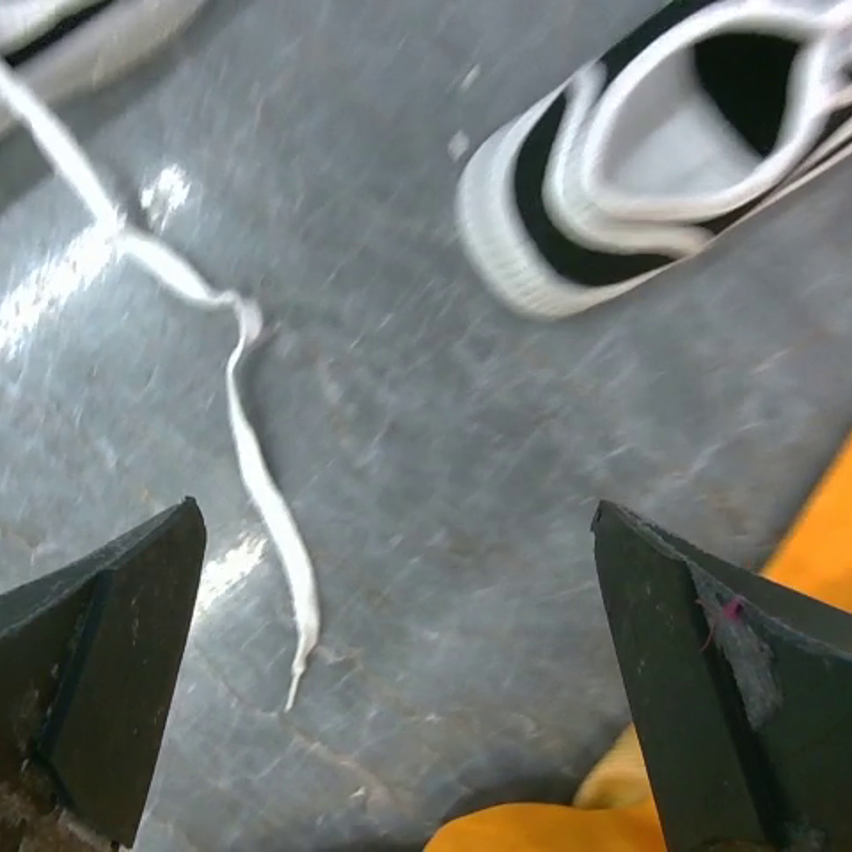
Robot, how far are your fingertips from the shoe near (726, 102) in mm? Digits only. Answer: 195
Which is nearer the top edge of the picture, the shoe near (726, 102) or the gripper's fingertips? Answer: the shoe near (726, 102)
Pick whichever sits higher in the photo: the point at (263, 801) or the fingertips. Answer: the fingertips
